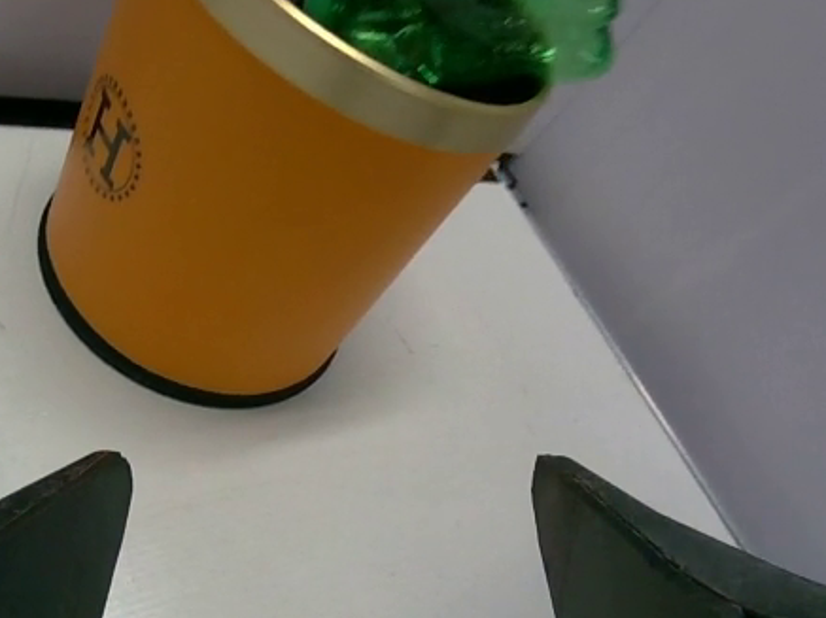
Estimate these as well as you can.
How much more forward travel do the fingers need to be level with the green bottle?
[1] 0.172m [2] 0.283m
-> [2]
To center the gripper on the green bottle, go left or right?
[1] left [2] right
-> [2]
